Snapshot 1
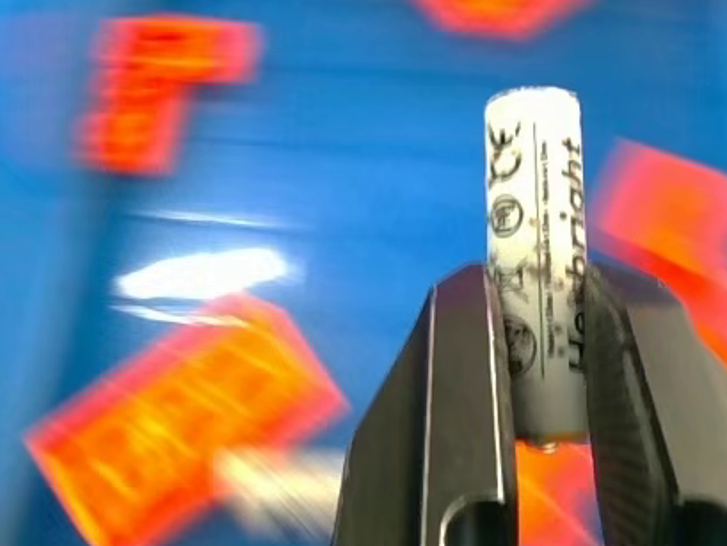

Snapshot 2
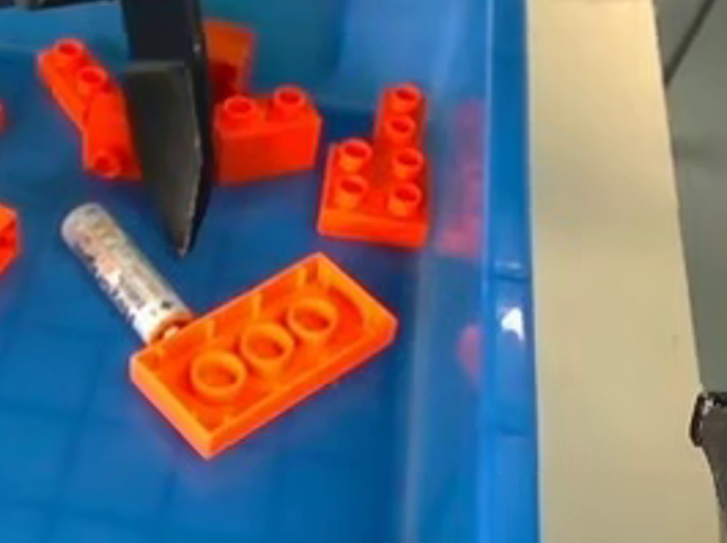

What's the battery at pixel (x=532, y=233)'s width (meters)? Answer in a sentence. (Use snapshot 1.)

Side to side, the width of the battery at pixel (x=532, y=233) is about 0.013 metres.

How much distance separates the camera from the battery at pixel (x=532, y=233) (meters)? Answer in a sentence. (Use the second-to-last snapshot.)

The battery at pixel (x=532, y=233) is at a depth of 0.094 metres.

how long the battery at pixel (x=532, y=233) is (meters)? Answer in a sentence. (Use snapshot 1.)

The maximum extent of the battery at pixel (x=532, y=233) is roughly 0.048 metres.

